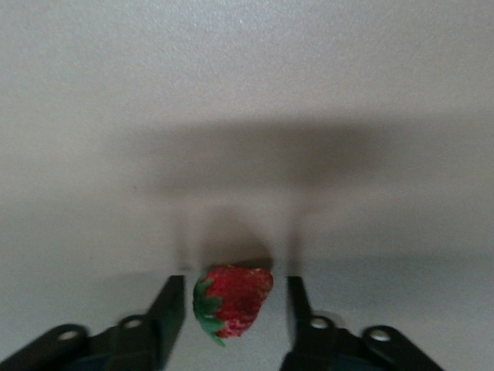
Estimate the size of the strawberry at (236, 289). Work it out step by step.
Physical size ~ 3.3 cm
Edges: (201, 326), (258, 268)
Size in pixels = sqrt((258 - 201)**2 + (326 - 268)**2) = 81 px
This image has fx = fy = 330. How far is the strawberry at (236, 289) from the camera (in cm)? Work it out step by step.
Depth = focal length * physical size / size in pixels = 330 * 3.3 / 81 = 13.4 cm
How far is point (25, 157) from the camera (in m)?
0.148
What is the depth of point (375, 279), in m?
0.156
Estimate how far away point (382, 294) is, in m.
0.158
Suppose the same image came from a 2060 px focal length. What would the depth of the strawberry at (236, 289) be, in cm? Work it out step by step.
Depth = focal length * physical size / size in pixels = 2060 * 3.3 / 81 = 83.9 cm
